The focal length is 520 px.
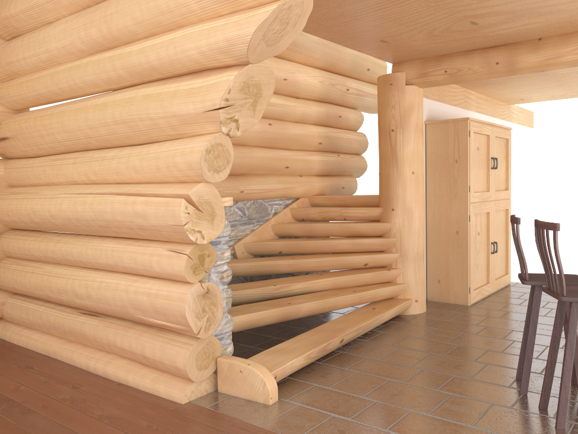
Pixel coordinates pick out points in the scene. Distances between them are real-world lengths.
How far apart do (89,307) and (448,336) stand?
353 cm

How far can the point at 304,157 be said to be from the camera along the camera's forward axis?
22.6ft

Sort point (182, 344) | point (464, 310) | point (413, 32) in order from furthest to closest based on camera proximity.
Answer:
point (464, 310) → point (413, 32) → point (182, 344)

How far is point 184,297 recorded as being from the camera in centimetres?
379

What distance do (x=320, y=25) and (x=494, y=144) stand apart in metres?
3.77

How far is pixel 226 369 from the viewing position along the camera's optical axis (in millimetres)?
4018

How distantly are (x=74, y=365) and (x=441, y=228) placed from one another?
184 inches

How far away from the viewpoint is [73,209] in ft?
15.0

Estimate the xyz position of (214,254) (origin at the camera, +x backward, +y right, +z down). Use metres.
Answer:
(-4.05, -0.57, 0.29)

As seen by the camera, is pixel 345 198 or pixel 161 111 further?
pixel 345 198

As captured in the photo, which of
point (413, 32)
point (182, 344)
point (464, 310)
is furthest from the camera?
point (464, 310)

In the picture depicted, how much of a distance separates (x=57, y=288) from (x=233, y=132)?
8.04ft

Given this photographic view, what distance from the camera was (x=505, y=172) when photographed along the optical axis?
7962mm

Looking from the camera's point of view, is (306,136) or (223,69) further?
(306,136)

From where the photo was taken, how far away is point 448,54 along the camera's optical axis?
5.93m

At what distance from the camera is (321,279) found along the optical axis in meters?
5.74

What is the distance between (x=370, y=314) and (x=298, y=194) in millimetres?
1963

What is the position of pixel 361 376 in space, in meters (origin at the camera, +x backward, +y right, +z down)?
(-4.35, 0.60, 1.32)

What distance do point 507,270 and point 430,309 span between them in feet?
7.17

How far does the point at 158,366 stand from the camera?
4.11 meters

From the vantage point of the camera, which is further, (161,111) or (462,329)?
(462,329)

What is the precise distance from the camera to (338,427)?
11.3 feet

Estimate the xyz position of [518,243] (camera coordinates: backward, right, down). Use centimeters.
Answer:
(-384, 168, 19)
